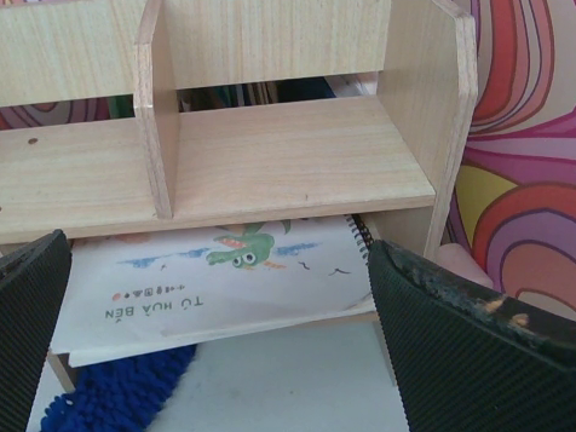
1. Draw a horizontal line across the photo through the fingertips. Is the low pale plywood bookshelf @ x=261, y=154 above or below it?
In the photo, the low pale plywood bookshelf @ x=261, y=154 is above the fingertips.
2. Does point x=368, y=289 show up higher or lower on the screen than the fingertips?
Point x=368, y=289 is lower in the photo.
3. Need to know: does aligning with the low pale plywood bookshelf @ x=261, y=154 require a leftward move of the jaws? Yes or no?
No.
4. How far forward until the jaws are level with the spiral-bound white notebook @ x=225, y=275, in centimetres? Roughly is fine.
Estimated 13 centimetres.
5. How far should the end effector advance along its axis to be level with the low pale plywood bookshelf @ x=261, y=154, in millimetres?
That'd be 182 millimetres.
